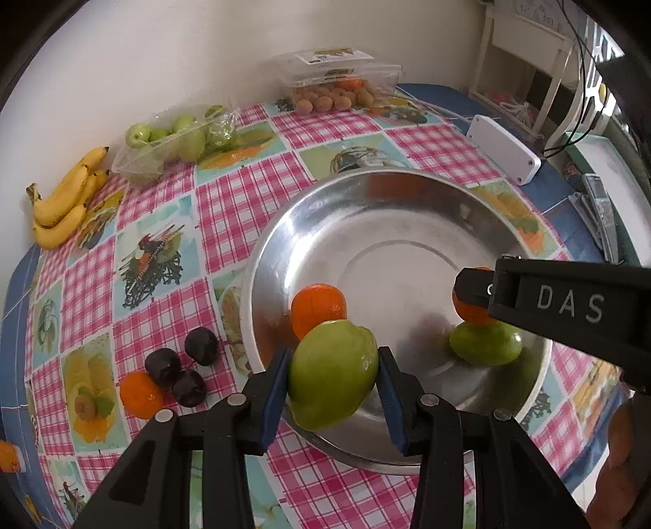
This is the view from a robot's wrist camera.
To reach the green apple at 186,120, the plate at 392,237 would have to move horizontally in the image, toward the left.
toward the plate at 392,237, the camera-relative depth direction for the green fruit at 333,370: farther
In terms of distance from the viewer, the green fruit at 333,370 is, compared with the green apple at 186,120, closer.
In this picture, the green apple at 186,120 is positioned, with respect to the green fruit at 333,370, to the left.
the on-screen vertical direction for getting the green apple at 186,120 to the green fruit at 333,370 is down
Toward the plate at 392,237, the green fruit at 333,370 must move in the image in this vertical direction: up.
